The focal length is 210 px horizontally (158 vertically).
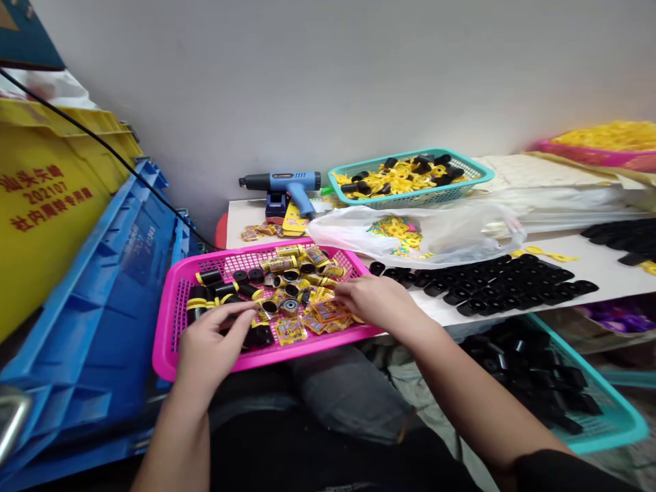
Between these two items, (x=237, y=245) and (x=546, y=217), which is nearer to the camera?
(x=237, y=245)

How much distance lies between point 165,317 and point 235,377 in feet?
0.708

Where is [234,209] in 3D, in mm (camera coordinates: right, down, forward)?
(-312, -162, 670)

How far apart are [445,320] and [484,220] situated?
0.272m

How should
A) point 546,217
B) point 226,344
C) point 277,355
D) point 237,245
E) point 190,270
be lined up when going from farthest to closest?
point 546,217
point 237,245
point 190,270
point 277,355
point 226,344

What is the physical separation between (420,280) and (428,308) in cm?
7.3

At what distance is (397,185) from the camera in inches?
22.44

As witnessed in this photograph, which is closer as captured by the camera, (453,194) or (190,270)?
(190,270)

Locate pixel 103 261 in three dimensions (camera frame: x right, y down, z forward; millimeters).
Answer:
(-318, 29, 256)

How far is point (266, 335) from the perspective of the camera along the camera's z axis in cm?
33.2

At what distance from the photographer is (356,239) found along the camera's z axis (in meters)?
0.446

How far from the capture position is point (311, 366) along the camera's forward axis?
0.362m

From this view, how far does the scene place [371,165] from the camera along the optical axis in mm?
683

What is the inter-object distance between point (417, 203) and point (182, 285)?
605mm

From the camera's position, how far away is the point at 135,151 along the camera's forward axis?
41.2 centimetres

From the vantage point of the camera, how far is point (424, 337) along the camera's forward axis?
0.820 feet

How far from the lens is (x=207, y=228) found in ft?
2.377

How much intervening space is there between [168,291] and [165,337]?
9.8 centimetres

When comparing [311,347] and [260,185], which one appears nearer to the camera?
[311,347]

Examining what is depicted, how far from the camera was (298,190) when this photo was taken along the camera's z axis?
626mm

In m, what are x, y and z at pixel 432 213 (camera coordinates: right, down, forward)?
(0.225, -0.095, 0.524)

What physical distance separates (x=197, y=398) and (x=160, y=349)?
0.431 feet

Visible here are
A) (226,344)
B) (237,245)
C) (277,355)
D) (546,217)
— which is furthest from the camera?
(546,217)
